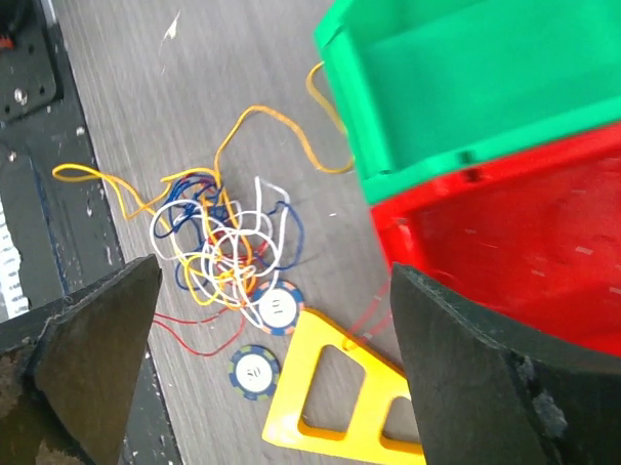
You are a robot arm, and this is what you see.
> Should the end effector go left or right so it's aligned with the poker chip seen at column 252, row 372?
left
> The red plastic bin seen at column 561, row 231 within 40 cm of the fingers' ends? Write 1 for yes and 0 for no.
1
> Tell me how much farther the gripper must advance to line up with the poker chip seen at column 252, row 372. Report lengths in cm. Leave out the unit.
3.8
